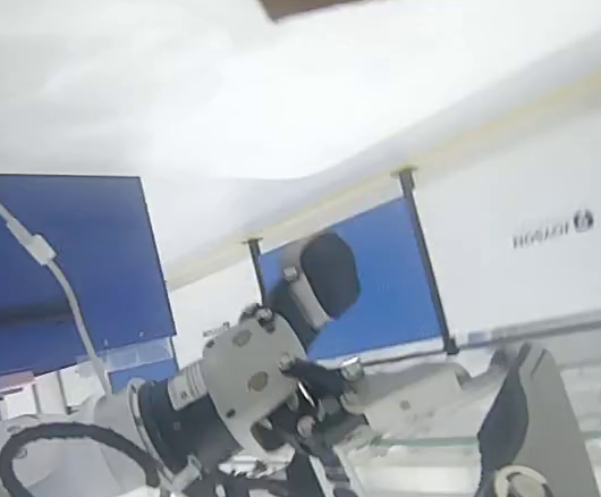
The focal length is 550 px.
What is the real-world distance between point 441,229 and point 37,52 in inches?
128.03

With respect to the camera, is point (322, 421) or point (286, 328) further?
point (286, 328)

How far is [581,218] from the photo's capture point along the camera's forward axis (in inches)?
115.85

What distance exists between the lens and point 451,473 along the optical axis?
599.4cm

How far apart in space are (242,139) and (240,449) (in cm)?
38.6

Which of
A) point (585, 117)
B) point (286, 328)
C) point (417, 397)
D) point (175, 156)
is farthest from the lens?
point (585, 117)

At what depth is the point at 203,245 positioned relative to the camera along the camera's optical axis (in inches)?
162.62

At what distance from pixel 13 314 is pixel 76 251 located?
9.6cm

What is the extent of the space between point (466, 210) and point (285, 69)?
3045 mm

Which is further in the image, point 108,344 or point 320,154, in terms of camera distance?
point 320,154

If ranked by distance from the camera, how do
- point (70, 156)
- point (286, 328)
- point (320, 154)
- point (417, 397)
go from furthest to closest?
1. point (320, 154)
2. point (70, 156)
3. point (286, 328)
4. point (417, 397)

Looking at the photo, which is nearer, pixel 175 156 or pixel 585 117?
pixel 175 156

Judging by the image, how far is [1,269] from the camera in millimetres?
503

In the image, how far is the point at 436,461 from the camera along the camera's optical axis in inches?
243.11

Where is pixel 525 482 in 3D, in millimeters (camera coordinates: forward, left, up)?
(87, -37, -38)

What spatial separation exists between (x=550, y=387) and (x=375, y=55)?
41.6cm

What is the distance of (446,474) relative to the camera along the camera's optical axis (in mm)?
5998

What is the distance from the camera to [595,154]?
2.931m

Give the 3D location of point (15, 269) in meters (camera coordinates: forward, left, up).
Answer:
(0.513, 0.283, -0.019)

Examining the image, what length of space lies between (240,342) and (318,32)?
24.6cm

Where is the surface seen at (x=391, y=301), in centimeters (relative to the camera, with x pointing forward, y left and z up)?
(359.5, -59.0, -34.6)

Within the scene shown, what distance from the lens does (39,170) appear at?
1.666 feet

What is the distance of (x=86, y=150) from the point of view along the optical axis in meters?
0.495
